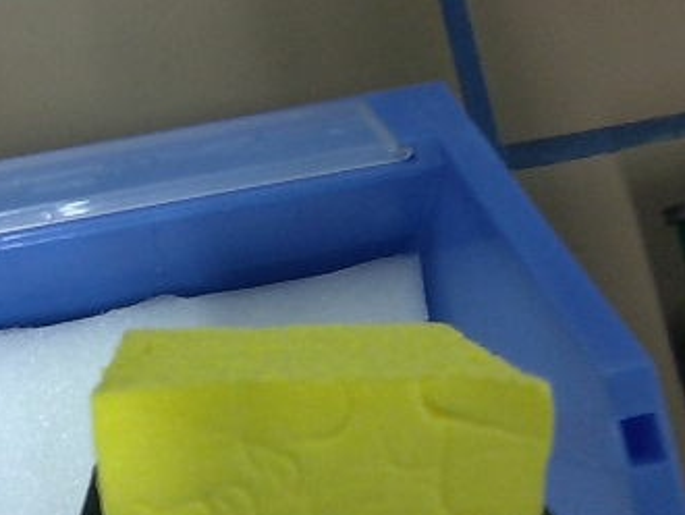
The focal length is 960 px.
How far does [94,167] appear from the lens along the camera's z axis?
28.4 centimetres

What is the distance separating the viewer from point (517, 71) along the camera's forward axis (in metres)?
0.367

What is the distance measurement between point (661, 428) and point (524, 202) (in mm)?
71

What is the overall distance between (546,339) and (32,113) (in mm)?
201

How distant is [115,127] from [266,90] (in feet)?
0.189

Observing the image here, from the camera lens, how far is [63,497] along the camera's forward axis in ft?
0.962

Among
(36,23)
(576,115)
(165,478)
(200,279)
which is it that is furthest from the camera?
(576,115)

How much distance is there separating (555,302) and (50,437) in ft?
0.521

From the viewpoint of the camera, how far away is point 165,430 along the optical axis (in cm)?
12.5

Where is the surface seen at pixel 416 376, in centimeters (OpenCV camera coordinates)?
(0.9, 1.5, 12.7)

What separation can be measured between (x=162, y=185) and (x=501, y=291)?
99 mm

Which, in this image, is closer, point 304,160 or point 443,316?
point 304,160

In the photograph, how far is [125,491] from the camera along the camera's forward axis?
0.414ft

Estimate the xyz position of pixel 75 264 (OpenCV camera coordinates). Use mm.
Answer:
(-80, 3, 283)

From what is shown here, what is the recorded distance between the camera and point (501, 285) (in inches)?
10.27

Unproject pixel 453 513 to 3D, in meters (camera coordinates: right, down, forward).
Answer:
(0.014, 0.033, 0.129)

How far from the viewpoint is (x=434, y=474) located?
12.8cm

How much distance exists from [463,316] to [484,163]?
46mm

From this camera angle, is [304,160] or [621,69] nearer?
[304,160]

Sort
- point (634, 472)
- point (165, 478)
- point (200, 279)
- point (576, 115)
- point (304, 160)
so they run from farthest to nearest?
point (576, 115)
point (200, 279)
point (304, 160)
point (634, 472)
point (165, 478)

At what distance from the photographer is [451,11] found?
0.366 metres

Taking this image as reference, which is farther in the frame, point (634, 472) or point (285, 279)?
point (285, 279)

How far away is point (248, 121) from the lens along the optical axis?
300mm
